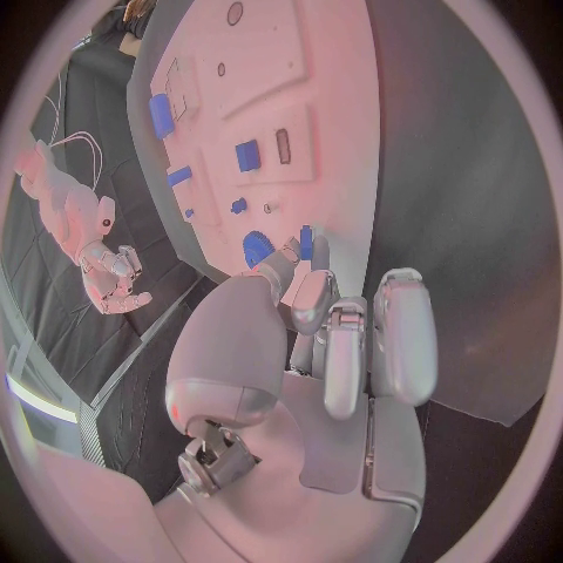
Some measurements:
Q1. Distance from camera to the spot at pixel (377,282) minus distance to the spot at pixel (381,168): what is it (mm)?
A1. 50

Q2. How much further from the camera does the spot at pixel (287,157) appear to be than the spot at pixel (323,134) (mm)?
A2. 21

Q3. Which object has the greater depth, the spot at pixel (382,251) or the spot at pixel (306,137)?
A3. spot at pixel (382,251)

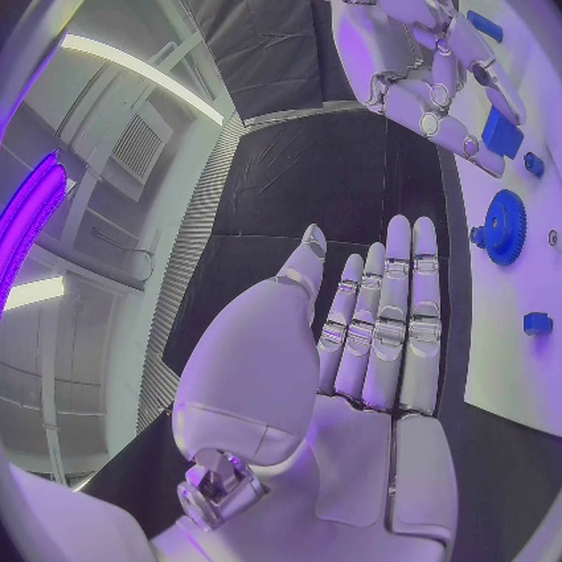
Q4. Distance from camera to the spot at pixel (188,278) minus distance to the spot at pixel (323,214): what is it (mm)?
A4. 355

Q5. How much further from the camera does the spot at pixel (143,236) appear to be than the spot at pixel (291,165) (mm)?
A5. 561

Q6. Which object has the greater depth, the spot at pixel (275,113) or the spot at pixel (193,337)?
A6. spot at pixel (275,113)

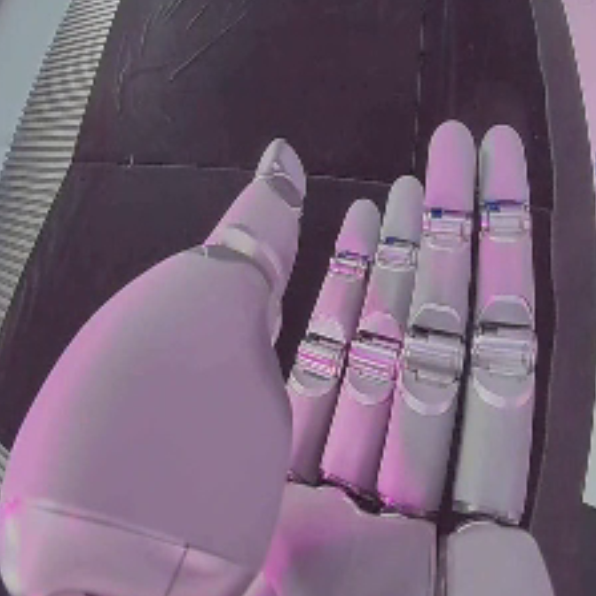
Q7. How much further from the camera does the spot at pixel (54,89) appear to be than the spot at pixel (517,3) (mm)?
A7. 375

Q8. Which object has the greater depth, the spot at pixel (365,67) or the spot at pixel (14,89)?
A8. spot at pixel (14,89)

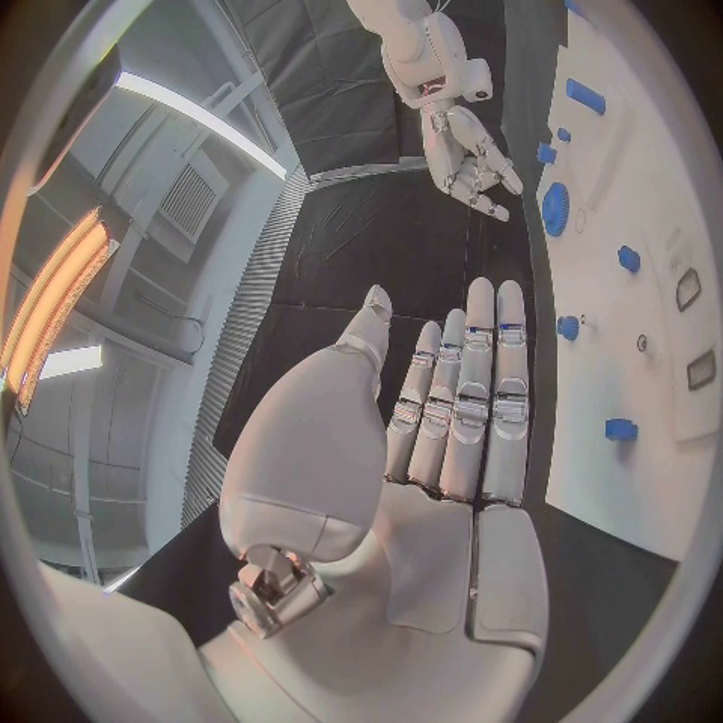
Q9. How much further from the camera does the spot at pixel (237,407) appear to be than the spot at pixel (460,261) (mm)?
A9. 221

Q10. Which object has the greater depth, the spot at pixel (401,231) or the spot at pixel (398,362)?
A10. spot at pixel (401,231)

